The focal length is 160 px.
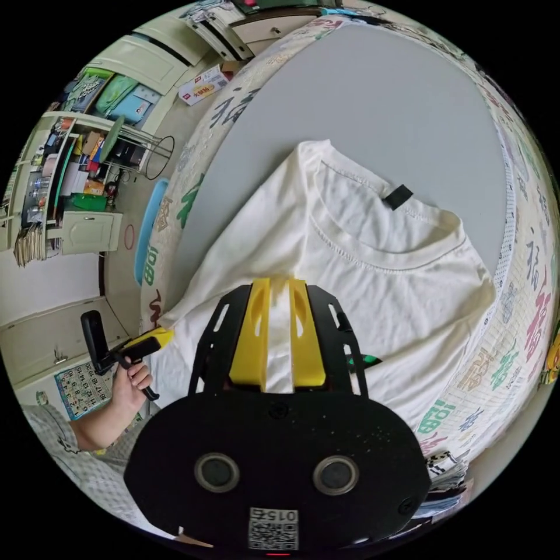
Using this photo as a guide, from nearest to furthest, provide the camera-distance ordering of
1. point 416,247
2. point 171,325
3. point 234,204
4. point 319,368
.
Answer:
point 319,368, point 416,247, point 234,204, point 171,325

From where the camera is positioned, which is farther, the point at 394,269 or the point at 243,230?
the point at 243,230

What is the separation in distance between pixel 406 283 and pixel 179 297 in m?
0.247

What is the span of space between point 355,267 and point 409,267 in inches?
1.81

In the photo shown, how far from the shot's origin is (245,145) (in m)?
0.135

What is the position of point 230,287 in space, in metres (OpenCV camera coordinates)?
(-0.052, 0.003, 0.163)

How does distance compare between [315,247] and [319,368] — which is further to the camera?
[315,247]

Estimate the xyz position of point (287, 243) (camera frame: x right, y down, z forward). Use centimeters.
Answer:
(0.5, -3.4, 13.8)

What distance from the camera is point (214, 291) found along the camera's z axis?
168mm

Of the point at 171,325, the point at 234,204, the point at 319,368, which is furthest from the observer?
the point at 171,325

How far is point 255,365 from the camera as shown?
0.208ft

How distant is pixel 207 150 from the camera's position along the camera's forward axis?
0.150 meters

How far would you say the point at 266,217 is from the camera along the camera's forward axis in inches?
5.53

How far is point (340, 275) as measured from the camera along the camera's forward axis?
0.128 metres

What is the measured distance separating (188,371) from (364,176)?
329mm

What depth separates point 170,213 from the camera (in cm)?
17.9

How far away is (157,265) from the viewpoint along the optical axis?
0.197m

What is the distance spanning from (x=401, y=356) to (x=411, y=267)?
0.080 meters

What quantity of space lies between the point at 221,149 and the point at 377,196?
0.560ft

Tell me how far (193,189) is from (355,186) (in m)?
0.178

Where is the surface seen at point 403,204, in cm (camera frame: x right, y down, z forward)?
(9.9, -6.4, 10.2)

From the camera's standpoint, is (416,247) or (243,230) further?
(243,230)

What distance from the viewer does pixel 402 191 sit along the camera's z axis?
3.87 inches
